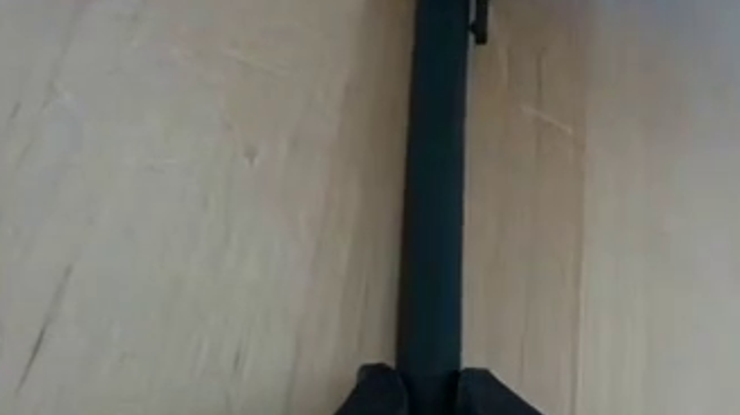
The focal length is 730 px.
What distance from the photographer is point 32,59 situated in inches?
3.61

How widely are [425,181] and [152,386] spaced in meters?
0.043

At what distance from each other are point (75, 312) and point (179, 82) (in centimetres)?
3.3

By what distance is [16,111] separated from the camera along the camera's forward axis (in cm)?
8.8

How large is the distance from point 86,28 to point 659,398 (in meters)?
0.089

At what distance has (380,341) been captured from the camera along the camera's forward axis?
89mm

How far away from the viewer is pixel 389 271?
0.093 meters

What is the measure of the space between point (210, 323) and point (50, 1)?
0.048 meters

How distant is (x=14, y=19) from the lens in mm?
93

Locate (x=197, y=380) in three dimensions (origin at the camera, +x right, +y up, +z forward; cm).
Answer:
(-2.0, -2.0, 8.1)

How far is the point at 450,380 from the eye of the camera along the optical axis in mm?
87

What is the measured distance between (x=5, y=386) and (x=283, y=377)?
0.030 metres

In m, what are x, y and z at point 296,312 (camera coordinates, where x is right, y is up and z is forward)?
(-0.009, -0.013, 0.087)

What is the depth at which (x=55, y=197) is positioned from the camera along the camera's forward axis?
0.085 m

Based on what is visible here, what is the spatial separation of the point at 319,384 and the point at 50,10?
5.9 centimetres

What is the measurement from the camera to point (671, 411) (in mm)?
95

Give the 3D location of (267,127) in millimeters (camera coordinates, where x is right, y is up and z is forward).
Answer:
(-13, 10, 96)

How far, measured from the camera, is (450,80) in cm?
10.4
